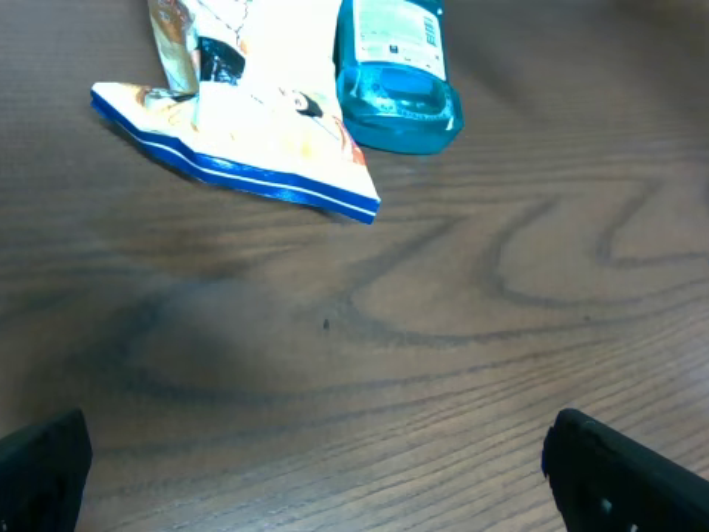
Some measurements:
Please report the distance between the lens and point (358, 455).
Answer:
0.219m or so.
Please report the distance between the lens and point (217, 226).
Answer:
0.236m or so.
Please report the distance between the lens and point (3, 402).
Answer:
0.175m or so.
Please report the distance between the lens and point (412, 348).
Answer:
0.250m or so.
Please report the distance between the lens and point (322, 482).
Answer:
0.209m or so.
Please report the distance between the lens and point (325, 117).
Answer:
0.243m or so.
